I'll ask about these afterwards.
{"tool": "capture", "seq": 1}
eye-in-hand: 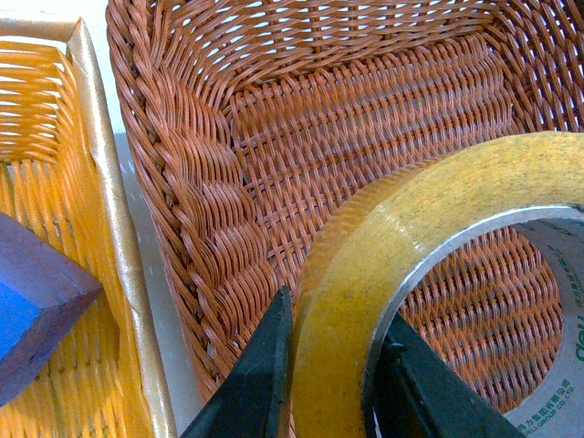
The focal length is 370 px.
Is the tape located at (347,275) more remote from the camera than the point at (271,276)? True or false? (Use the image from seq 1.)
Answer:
False
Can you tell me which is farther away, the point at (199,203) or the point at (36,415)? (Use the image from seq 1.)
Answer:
That's the point at (36,415).
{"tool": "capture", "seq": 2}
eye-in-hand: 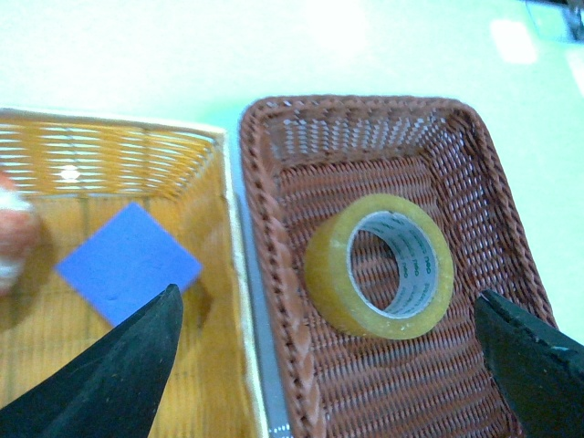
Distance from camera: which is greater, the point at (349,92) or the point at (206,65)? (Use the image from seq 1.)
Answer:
It would be the point at (349,92).
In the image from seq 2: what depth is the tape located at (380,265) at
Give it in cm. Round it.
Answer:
The camera is 33 cm from the tape located at (380,265).
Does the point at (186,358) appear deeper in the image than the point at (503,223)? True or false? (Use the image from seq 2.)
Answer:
False
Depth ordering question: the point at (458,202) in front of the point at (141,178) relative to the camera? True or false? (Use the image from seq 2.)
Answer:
False
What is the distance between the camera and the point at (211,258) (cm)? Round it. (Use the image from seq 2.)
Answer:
Estimated at 26 cm.
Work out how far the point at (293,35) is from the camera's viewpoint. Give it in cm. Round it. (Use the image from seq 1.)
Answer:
Roughly 19 cm.
